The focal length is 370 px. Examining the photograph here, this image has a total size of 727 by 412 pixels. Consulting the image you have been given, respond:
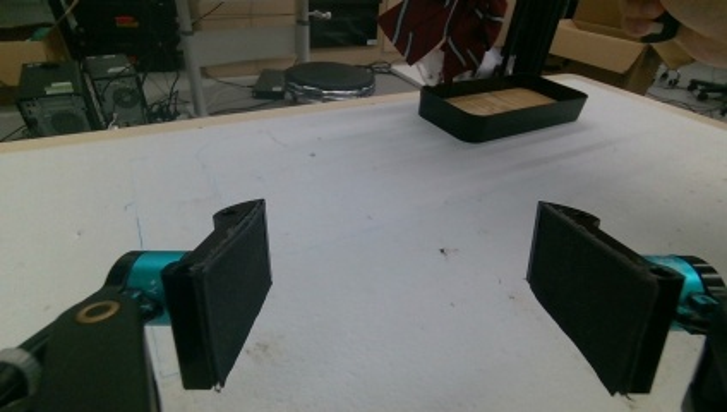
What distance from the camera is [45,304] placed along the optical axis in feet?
0.633

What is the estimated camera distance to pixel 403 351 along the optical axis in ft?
0.611

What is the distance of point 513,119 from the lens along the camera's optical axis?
1.305 feet

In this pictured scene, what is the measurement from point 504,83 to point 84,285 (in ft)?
1.659

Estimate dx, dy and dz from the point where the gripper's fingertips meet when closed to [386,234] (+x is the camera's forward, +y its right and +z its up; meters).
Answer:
(0.146, 0.006, -0.012)

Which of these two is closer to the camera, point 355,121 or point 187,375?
point 187,375

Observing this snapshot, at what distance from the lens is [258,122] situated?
0.392 metres

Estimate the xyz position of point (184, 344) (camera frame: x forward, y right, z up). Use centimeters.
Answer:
(6.9, -3.4, -2.6)

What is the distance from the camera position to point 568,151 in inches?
15.36

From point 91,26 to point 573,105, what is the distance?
2.712 m

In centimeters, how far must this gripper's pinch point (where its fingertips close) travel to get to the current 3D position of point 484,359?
11.2

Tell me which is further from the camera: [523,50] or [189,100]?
[189,100]

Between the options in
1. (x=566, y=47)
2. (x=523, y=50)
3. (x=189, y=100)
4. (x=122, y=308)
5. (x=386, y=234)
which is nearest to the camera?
(x=122, y=308)

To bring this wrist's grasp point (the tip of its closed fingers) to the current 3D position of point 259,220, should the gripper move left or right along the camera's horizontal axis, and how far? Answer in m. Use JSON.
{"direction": "left", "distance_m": 0.036}

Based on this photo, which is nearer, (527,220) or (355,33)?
(527,220)

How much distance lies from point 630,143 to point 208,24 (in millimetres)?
2421

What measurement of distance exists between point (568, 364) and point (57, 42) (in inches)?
106.65

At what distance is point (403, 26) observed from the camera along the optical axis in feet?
1.327

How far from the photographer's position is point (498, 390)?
173 mm

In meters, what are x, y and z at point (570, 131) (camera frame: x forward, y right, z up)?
(0.437, 0.244, 0.088)

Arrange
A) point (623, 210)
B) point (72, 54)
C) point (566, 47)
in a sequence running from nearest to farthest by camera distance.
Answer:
point (623, 210) → point (566, 47) → point (72, 54)

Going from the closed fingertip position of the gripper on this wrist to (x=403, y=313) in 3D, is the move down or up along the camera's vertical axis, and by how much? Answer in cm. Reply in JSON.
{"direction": "down", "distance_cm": 5.2}

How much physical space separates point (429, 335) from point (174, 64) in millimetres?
2786

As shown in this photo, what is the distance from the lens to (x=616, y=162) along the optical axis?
37.9 cm

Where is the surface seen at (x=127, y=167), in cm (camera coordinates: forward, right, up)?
(30.5, -19.5, 3.2)

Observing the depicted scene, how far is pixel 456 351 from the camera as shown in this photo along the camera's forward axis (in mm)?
188

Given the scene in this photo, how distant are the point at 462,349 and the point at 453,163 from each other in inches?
7.85
